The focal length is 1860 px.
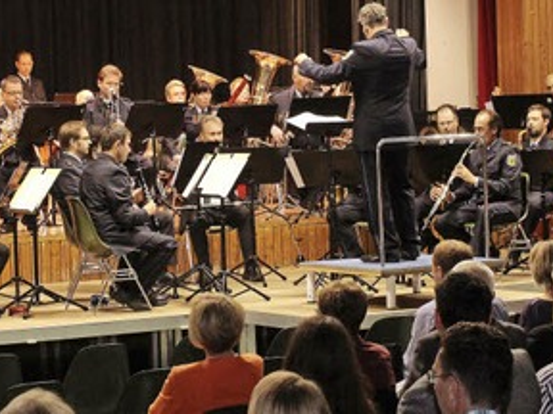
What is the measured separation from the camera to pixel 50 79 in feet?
62.7

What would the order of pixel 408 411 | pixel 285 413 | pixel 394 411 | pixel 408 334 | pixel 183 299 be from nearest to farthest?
pixel 285 413
pixel 408 411
pixel 394 411
pixel 408 334
pixel 183 299

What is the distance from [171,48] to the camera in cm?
1987

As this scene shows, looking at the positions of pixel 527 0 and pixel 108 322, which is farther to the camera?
pixel 527 0

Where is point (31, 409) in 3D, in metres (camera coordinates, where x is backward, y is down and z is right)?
(-4.02, 0.44, -0.53)

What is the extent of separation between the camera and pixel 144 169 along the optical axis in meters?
13.9

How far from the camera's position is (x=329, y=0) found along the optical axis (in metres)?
19.3

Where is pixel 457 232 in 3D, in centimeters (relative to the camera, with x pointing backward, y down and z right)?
(-1341, 19, 130)

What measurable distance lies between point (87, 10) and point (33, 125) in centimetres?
692

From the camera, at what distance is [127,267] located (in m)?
12.0

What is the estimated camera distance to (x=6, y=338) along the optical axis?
10.7 metres

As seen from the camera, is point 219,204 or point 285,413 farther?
point 219,204

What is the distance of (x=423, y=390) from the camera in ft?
18.8

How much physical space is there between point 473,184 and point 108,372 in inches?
184

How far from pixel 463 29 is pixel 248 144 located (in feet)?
15.5

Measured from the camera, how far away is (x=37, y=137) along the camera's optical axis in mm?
12656

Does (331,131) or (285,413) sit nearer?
(285,413)

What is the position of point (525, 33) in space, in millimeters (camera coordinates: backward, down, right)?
(-17213, -1596, 2281)

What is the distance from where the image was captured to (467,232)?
528 inches

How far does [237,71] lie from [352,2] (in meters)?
1.88

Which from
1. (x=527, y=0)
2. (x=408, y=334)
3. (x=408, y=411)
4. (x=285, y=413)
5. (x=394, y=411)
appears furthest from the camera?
(x=527, y=0)

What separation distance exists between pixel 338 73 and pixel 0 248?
2.34 m

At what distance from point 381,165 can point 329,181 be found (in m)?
1.87
